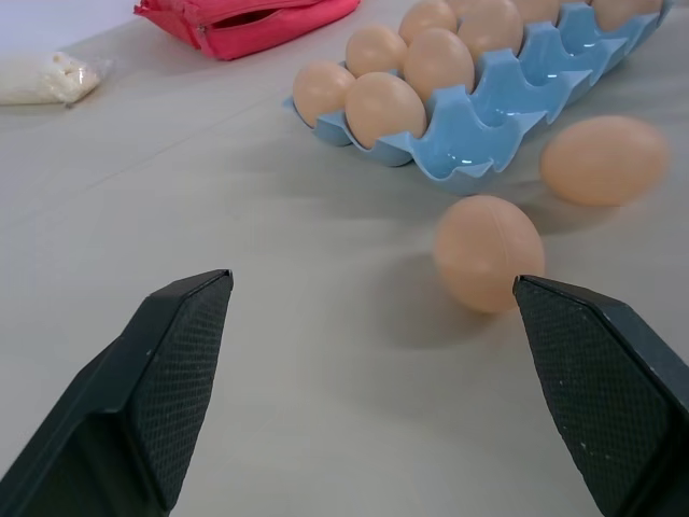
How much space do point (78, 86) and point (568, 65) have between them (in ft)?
1.564

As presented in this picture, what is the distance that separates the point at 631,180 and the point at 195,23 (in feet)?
1.287

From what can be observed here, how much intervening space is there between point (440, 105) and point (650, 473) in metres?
0.192

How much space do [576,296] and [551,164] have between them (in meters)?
0.141

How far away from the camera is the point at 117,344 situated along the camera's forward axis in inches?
2.57

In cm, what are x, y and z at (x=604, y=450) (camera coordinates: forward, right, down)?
(6.9, 4.3, 3.1)

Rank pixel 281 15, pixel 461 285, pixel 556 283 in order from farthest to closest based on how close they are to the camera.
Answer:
pixel 281 15, pixel 461 285, pixel 556 283

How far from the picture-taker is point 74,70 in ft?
1.520

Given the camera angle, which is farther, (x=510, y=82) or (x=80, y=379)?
(x=510, y=82)

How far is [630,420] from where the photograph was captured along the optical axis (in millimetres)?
63

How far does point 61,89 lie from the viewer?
18.34 inches

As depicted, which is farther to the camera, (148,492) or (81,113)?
(81,113)

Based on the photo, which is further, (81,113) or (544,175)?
(81,113)

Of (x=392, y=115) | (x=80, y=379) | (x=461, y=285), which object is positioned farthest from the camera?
(x=392, y=115)

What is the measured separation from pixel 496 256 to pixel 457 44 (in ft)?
0.485

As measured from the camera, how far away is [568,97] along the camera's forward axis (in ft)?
0.748

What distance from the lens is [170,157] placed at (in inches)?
13.01

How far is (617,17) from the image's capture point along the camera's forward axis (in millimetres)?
265

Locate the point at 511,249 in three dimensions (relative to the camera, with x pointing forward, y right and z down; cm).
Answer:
(14.9, 5.9, -0.4)

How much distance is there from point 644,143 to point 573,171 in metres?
0.028

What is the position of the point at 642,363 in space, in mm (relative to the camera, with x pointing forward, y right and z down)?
(62, 44, 15)

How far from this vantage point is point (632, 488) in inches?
2.49

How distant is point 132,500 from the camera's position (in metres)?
0.062
